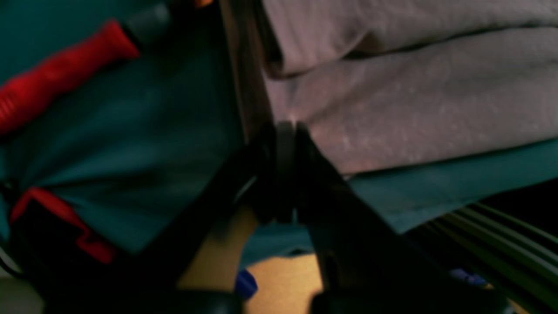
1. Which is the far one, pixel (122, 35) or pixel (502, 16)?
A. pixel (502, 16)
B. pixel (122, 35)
A. pixel (502, 16)
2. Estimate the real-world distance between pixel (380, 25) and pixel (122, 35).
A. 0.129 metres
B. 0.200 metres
A. 0.129 metres
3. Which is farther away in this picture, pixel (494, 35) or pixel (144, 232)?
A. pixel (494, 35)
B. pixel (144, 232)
A. pixel (494, 35)
